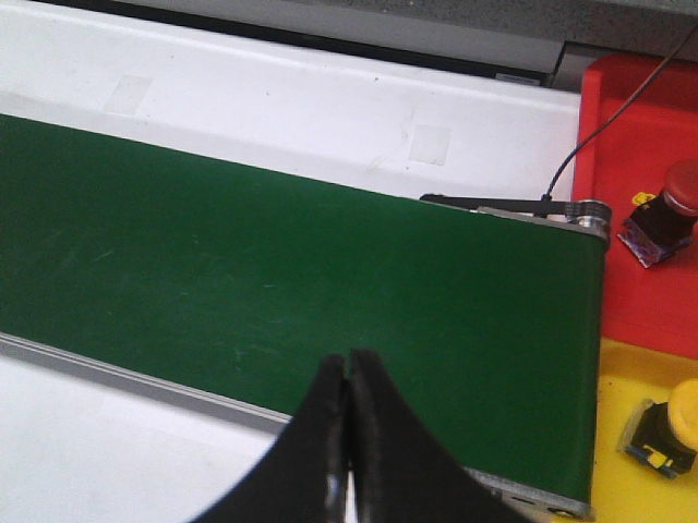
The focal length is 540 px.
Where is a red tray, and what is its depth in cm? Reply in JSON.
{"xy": [650, 304], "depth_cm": 37.1}
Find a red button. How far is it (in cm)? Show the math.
Position in the image: (682, 174)
Edges: (681, 161), (681, 211)
Size in the image = 211 - 161 = 50 px
Real size ~ 3.2 cm
Distance from the camera = focal length * real size / size in the image = 540 * 3.2 / 50 = 34.6 cm
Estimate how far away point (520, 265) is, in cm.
31.2
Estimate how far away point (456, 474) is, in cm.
7.0
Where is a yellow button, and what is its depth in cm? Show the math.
Position in the image: (684, 394)
Edges: (683, 382), (683, 444)
Size in the image = 444 - 382 = 62 px
Real size ~ 2.9 cm
Distance from the camera = focal length * real size / size in the image = 540 * 2.9 / 62 = 25.3 cm
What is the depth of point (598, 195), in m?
0.416
